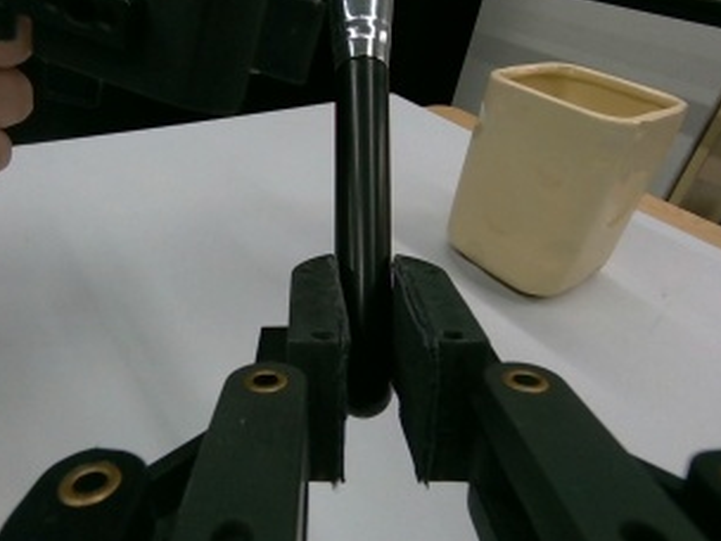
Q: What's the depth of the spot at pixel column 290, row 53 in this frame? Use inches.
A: About 6.0 inches.
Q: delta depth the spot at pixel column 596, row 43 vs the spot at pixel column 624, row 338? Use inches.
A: About 43.0 inches.
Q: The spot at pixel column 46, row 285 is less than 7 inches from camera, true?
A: No.
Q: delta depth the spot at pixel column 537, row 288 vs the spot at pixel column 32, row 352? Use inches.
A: About 3.2 inches.
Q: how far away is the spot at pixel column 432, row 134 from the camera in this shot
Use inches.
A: About 19.9 inches.
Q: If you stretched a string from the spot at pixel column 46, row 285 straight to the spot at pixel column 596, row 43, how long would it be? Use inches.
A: About 58.9 inches.
